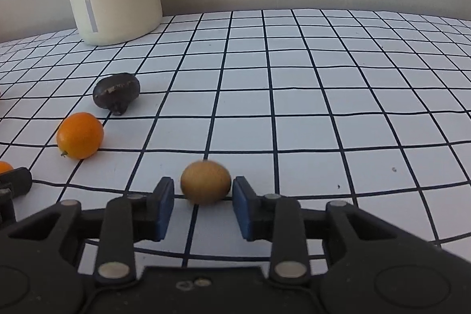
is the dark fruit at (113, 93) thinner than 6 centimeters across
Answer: Yes
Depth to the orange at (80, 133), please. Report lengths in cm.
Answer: 19.5 centimeters
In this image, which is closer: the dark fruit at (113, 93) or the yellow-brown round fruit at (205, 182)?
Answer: The yellow-brown round fruit
